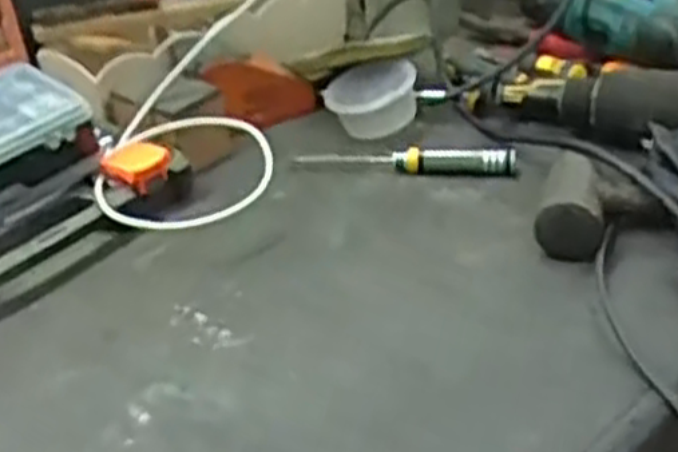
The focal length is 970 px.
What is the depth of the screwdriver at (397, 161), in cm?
71.0
